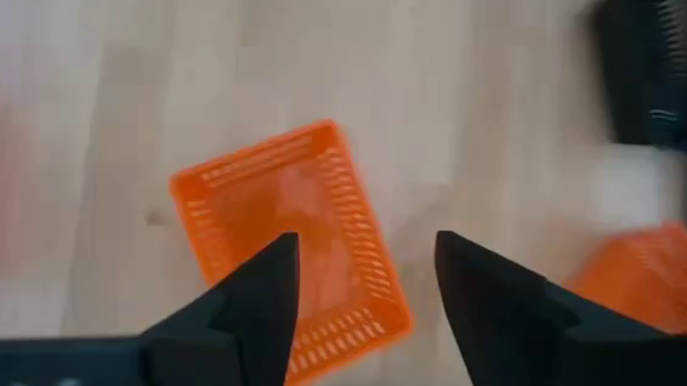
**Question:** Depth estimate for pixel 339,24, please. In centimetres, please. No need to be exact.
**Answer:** 31 centimetres

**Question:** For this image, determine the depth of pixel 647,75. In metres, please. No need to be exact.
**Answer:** 0.33 metres

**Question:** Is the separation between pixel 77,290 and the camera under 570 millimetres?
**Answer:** yes

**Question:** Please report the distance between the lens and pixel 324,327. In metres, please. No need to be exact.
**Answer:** 0.30 metres

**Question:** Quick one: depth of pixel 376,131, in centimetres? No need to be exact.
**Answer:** 32 centimetres

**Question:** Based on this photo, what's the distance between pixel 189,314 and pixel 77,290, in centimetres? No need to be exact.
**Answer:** 27 centimetres

